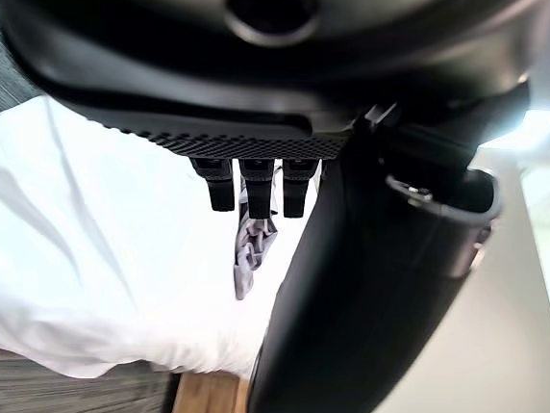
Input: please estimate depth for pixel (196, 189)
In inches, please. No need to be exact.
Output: 17
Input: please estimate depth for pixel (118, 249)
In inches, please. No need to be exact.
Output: 14
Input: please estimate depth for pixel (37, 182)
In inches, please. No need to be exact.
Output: 15
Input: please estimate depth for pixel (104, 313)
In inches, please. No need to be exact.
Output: 13
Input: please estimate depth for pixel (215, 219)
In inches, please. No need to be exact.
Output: 17
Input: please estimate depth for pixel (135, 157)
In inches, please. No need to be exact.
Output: 16
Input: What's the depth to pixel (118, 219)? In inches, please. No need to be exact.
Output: 15
